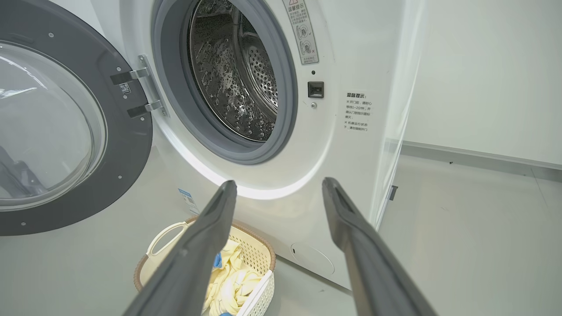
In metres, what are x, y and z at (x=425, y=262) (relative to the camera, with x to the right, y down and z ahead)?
(0.363, 0.266, 0.534)

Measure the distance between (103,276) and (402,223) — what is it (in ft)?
2.91

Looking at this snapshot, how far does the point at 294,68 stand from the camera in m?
0.29

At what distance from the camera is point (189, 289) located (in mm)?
60

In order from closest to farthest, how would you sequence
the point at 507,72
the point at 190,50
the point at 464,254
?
the point at 190,50, the point at 464,254, the point at 507,72

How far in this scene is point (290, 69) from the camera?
11.51 inches

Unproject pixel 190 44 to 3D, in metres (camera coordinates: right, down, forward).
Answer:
(-0.194, -0.243, 0.466)

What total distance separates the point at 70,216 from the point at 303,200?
52.0 cm

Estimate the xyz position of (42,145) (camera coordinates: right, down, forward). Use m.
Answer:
(-0.459, -0.022, 0.400)

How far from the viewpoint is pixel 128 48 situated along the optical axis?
44.5cm

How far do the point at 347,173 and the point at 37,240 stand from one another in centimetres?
111.9

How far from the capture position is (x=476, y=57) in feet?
2.05

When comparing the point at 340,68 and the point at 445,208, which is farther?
the point at 445,208

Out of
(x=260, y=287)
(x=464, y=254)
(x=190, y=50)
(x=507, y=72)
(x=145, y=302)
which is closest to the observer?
(x=145, y=302)

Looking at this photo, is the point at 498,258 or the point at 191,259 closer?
the point at 191,259

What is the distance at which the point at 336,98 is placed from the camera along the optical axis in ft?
0.87

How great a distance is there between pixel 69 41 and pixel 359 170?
0.53 meters

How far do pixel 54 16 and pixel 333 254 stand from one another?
658mm

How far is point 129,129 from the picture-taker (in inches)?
18.59

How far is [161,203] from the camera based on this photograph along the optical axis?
85.8 centimetres

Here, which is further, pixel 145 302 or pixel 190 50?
pixel 190 50

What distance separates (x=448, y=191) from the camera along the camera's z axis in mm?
722

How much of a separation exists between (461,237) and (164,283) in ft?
2.50
